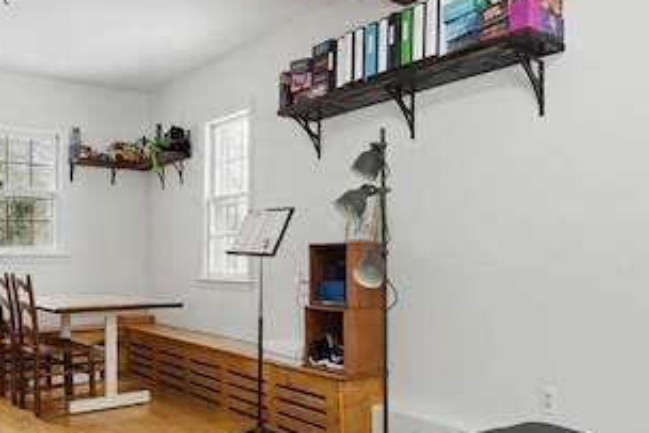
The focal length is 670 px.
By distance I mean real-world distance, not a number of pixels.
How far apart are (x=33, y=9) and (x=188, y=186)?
2.06 m

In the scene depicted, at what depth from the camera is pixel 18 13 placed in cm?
458

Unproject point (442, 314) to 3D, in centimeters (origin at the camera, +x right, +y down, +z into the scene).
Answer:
(63, 53, 359)

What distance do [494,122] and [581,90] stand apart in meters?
0.49

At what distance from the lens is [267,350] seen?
462 cm

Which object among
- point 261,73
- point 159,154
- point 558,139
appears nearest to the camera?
point 558,139

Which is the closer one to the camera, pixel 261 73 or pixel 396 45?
pixel 396 45

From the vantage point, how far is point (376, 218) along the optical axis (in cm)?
392

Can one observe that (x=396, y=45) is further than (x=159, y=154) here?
No

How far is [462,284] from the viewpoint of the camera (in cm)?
350

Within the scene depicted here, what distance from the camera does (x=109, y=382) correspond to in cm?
476

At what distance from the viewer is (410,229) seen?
3.82m

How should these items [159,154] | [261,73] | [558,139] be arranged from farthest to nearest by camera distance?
[159,154]
[261,73]
[558,139]

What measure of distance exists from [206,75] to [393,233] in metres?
2.74

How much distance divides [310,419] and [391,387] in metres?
0.51

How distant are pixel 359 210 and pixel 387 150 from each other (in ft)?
1.78

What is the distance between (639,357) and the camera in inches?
108

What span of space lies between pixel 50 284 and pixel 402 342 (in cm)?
380

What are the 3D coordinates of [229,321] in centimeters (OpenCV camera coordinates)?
(-78, 86, 539)

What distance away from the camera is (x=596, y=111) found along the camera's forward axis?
294 cm

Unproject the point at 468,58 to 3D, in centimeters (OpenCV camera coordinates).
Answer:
(68, -74, 325)

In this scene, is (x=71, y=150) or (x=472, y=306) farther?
(x=71, y=150)

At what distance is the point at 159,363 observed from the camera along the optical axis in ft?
18.2
